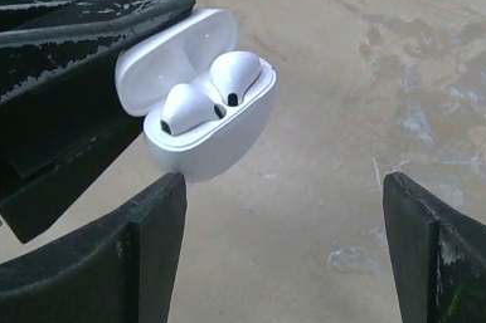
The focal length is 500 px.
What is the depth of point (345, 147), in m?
0.293
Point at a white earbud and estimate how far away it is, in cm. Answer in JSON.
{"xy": [236, 68], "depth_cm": 15.7}
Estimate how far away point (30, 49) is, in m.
0.122
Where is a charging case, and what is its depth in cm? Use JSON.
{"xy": [180, 54], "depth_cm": 15.2}
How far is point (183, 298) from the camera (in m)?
0.268
